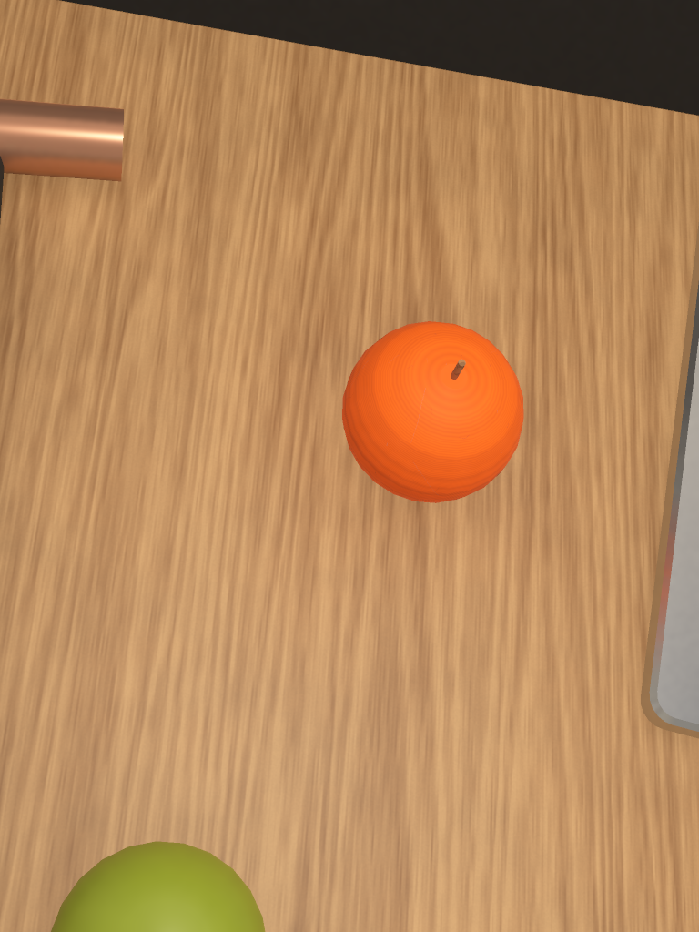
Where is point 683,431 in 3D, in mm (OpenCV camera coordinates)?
(126, -13, 497)

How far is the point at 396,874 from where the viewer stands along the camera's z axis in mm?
427

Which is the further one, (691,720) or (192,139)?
(192,139)

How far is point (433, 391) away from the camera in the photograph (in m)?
0.430

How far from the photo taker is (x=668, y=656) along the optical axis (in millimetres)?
460

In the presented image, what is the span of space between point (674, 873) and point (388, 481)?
0.164 metres

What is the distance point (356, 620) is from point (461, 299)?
0.138 m

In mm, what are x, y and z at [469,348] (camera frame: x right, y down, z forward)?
(40, -39, 440)

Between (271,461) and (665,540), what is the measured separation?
14.7cm

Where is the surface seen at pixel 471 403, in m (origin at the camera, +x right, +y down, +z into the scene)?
(0.040, -0.020, 0.432)

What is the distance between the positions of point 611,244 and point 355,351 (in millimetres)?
122

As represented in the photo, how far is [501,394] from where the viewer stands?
17.25 inches

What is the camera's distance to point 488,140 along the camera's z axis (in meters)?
0.544

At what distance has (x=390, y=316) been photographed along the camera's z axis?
0.505m

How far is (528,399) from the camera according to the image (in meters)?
0.502

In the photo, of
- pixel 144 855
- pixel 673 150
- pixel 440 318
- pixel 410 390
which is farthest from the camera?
pixel 673 150

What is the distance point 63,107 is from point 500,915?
323 mm

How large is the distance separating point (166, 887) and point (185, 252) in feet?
0.788

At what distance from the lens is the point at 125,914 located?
14.01 inches

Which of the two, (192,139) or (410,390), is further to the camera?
(192,139)

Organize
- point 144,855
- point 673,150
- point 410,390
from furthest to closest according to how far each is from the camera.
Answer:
point 673,150 → point 410,390 → point 144,855

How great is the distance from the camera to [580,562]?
48.1 centimetres

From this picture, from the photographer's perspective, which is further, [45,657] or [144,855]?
[45,657]
